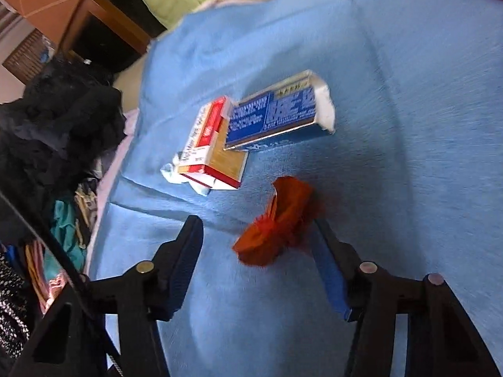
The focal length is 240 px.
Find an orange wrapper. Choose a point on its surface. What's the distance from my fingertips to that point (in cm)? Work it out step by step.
Where the fingertips would meet: at (256, 222), depth ≈ 12.9 cm
Orange wrapper: at (281, 227), depth ≈ 15.1 cm
Forward = object depth - fingertip depth = 15.1 - 12.9 = 2.2 cm
Right of the fingertips ≈ 1.6 cm
Down from the fingertips ≈ 1.0 cm
Total distance = √(forward² + right² + down²) = √(2.2² + 1.6² + 1.0²) = 2.9 cm
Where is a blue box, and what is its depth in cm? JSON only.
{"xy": [294, 111], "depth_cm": 17.2}
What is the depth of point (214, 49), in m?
0.450
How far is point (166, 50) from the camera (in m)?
0.509
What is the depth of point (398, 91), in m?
0.162
